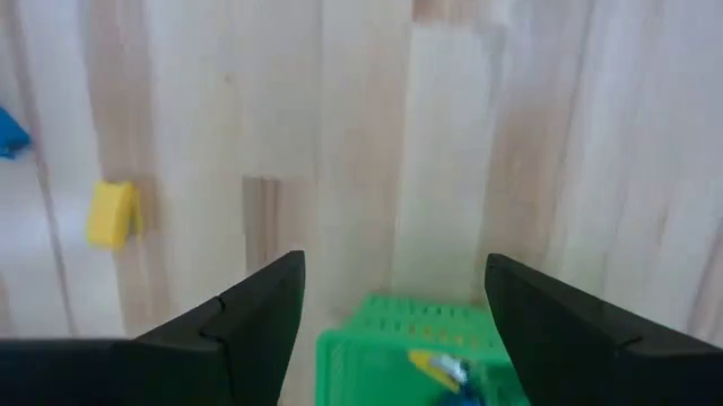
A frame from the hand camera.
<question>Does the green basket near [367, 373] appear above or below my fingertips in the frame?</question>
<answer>In the frame, the green basket near [367, 373] is below the fingertips.</answer>
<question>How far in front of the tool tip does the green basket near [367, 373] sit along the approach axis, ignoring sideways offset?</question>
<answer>75 millimeters ahead.</answer>
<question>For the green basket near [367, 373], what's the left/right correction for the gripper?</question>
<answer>7 millimeters left or so.</answer>
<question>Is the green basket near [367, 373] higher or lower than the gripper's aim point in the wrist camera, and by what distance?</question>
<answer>The green basket near [367, 373] is 117 millimeters down.</answer>
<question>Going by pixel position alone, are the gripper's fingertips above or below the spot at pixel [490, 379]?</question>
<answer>The gripper's fingertips appear above the spot at pixel [490, 379] in the camera image.</answer>
